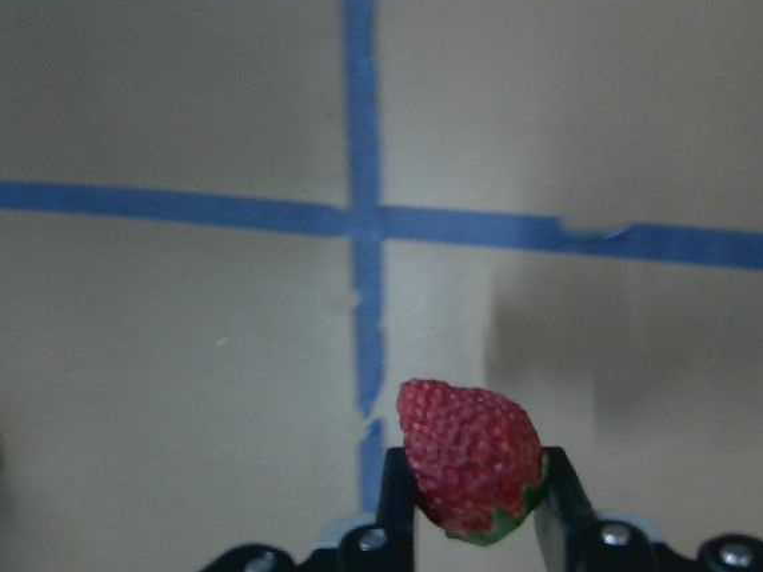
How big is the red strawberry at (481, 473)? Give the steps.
True size ≈ 3.1 cm
Edges: (450, 385), (499, 522)
Size in pixels = √((499 - 450)² + (522 - 385)²) = 145 px
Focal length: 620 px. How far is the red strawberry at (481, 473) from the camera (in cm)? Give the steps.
Depth = focal length × true size / size in pixels = 620 × 3.1 / 145 = 13.3 cm
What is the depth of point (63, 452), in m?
0.236
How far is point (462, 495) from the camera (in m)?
0.130
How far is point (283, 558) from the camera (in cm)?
10.8
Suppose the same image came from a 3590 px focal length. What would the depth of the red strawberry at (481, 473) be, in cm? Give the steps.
Depth = focal length × true size / size in pixels = 3590 × 3.1 / 145 = 76.8 cm
